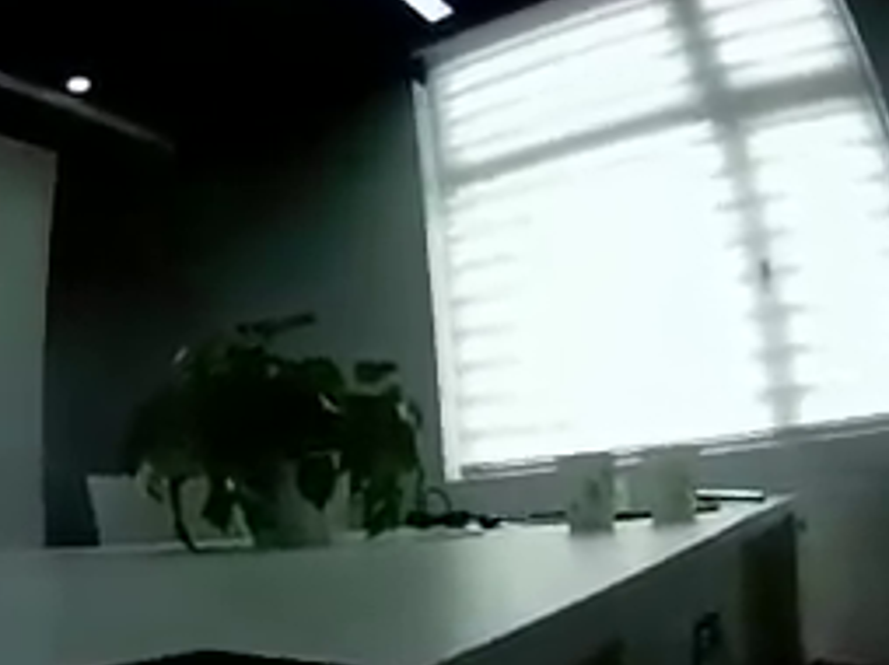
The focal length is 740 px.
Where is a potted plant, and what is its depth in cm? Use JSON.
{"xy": [264, 425], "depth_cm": 95.8}
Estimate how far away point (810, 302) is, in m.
1.940
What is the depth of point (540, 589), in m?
0.282
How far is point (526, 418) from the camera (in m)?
2.528
